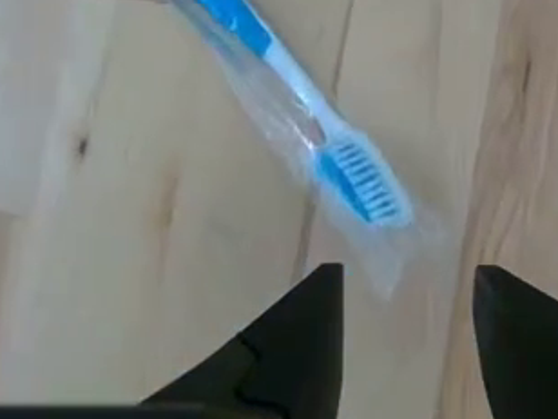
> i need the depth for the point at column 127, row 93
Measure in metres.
0.191 metres
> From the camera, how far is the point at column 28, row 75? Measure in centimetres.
20.0 centimetres
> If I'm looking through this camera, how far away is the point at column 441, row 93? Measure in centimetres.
16.7 centimetres
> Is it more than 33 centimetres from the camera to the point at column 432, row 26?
No
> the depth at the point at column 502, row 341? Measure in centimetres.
8.4 centimetres
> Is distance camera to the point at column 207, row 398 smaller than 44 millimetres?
No
